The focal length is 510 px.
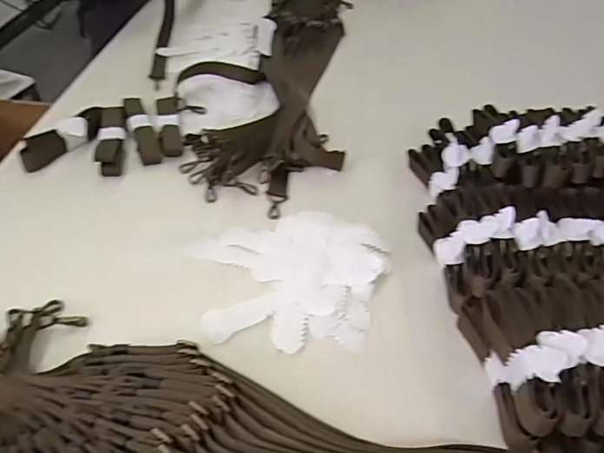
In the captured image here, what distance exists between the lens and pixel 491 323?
2.093 feet

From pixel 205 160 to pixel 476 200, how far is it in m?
0.48

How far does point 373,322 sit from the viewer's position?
70.0 cm

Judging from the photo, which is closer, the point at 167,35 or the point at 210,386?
the point at 210,386

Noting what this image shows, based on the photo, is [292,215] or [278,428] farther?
[292,215]

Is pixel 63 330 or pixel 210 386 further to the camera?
pixel 63 330

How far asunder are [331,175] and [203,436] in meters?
0.54

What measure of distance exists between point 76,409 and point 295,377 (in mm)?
256

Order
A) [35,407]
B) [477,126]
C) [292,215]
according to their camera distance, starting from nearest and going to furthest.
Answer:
[35,407], [292,215], [477,126]

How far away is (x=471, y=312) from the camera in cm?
68.5

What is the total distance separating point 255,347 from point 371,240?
26.1cm

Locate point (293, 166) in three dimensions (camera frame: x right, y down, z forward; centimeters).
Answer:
(-1.5, -11.2, 93.8)

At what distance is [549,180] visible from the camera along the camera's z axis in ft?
2.64

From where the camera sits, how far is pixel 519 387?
569mm

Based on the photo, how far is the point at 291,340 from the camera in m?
0.67

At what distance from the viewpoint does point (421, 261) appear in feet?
2.57

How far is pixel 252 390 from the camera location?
1.910ft

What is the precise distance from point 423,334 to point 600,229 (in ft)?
1.03

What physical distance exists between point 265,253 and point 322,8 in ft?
3.25

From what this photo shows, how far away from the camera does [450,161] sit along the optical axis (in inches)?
34.50

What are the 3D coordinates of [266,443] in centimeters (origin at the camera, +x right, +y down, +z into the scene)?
(-3.9, 23.9, 55.5)

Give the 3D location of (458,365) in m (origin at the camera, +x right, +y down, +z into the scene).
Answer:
(0.206, 0.183, 0.663)

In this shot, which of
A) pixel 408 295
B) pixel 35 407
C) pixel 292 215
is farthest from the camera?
pixel 292 215
